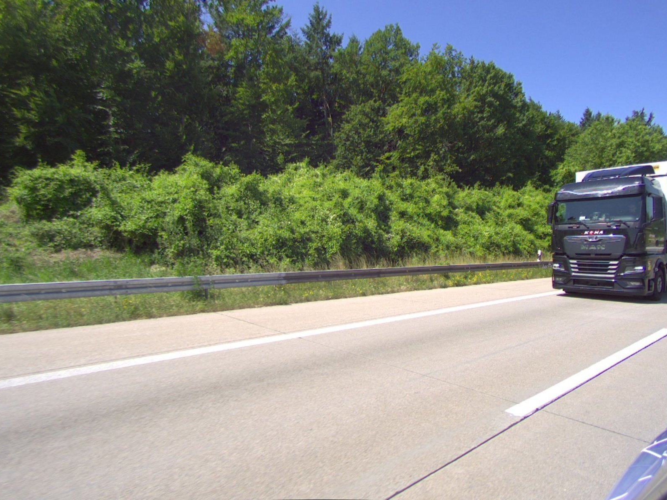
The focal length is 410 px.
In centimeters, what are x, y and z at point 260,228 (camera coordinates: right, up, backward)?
(-263, 75, -1481)

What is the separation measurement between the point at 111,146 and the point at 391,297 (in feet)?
70.5

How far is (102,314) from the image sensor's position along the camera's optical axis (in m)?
7.79

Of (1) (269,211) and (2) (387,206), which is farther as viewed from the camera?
(2) (387,206)

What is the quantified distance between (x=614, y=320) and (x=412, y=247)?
41.8 feet

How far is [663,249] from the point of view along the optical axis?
40.1 ft

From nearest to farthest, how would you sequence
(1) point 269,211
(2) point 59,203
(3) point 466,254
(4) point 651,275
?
(4) point 651,275
(2) point 59,203
(1) point 269,211
(3) point 466,254

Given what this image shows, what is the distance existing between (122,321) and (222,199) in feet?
27.9

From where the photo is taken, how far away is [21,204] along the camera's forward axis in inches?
547

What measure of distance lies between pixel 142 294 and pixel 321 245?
8.18m

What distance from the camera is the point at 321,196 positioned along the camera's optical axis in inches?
732

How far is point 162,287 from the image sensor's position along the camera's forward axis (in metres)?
8.89

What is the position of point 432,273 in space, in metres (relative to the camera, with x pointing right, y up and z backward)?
(3.77, -0.86, -15.81)

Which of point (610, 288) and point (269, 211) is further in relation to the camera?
point (269, 211)

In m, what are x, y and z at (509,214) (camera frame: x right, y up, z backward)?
(12.94, 2.54, -30.85)

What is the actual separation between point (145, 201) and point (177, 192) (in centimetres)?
120

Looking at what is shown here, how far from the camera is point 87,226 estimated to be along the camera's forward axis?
47.2 ft

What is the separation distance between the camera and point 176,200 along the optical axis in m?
14.2

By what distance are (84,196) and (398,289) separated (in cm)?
1191

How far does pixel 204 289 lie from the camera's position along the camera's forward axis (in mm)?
9971

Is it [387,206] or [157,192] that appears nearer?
[157,192]

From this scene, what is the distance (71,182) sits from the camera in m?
14.9

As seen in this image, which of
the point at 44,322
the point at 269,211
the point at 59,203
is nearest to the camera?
the point at 44,322
